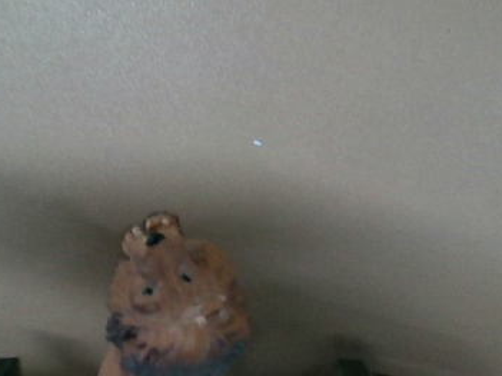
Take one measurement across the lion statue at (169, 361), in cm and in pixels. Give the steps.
Real span ≈ 3.2 cm
Edges: (104, 353), (229, 370)
Span in the image = sqrt((229 - 104)^2 + (370 - 353)^2) = 126 px
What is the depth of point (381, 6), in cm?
18.2
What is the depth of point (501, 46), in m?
0.188
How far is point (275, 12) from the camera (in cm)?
17.9
